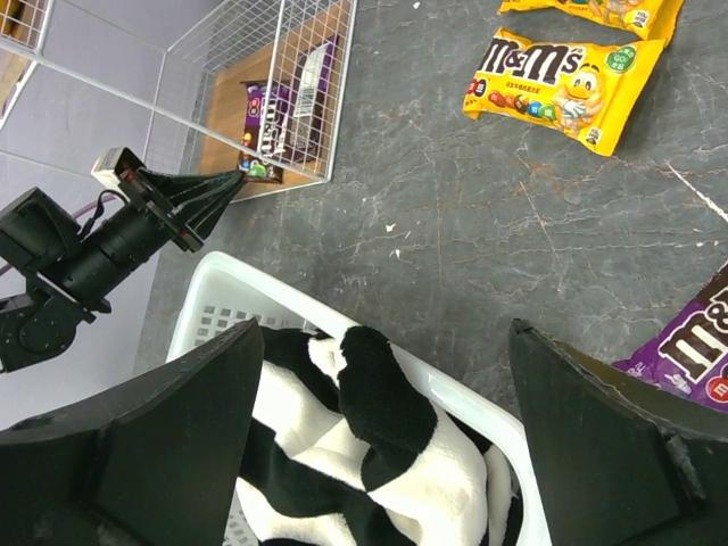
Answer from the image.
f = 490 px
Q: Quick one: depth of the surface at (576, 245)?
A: 290 millimeters
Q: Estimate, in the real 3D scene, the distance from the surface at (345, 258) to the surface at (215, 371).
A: 341 millimeters
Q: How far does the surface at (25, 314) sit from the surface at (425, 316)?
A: 360 millimeters
